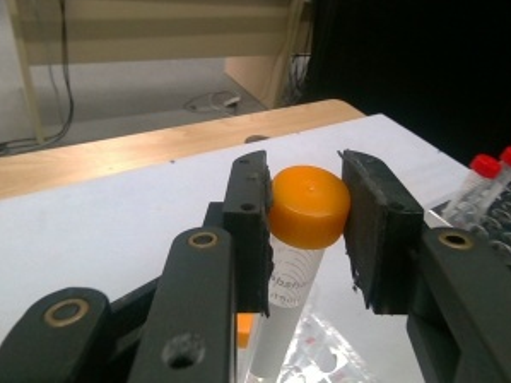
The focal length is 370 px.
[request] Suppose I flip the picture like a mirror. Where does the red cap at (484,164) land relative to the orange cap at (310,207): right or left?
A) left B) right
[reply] A
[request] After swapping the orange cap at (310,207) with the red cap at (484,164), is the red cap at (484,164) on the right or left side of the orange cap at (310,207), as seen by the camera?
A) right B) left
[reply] B
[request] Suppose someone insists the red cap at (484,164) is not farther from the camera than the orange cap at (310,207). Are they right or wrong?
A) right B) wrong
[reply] B
